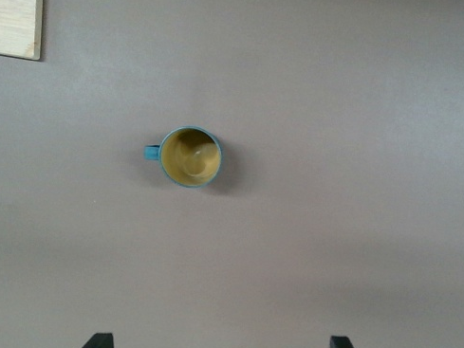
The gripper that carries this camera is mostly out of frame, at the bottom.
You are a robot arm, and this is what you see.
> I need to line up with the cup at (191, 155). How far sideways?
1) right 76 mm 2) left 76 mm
2)
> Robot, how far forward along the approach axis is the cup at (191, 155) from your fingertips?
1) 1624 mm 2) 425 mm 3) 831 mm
2)
